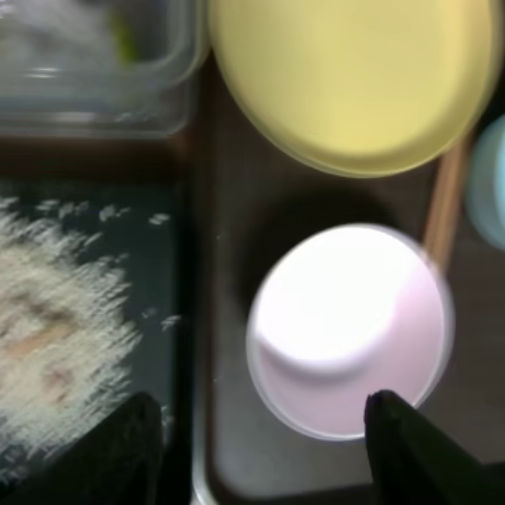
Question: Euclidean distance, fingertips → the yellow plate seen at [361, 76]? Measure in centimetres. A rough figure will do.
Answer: Roughly 26 centimetres

